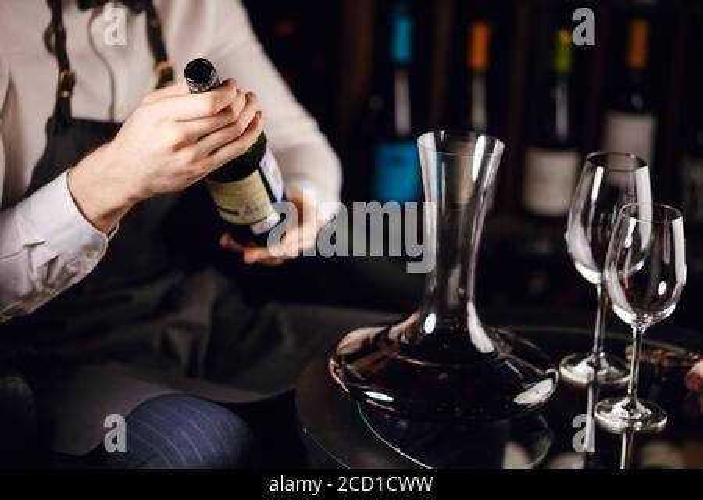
the blurred bottle on shelf located at column 553, row 139 camera distance:
248 centimeters.
the shirt cuff located at column 60, row 225 depth value:
157 centimeters.
the glass foot located at column 586, row 371 depth:
158 centimeters.
sensor-to-wine glass located at column 591, row 249 distance:
154 centimeters.
measured depth of the glass decanter located at column 446, row 313:
151 centimeters.
distance the blurred bottle on shelf located at column 553, row 139 to the shirt cuff located at column 60, row 225:
109 centimeters.
pixel column 16, row 325 camera distance:
170 centimeters.
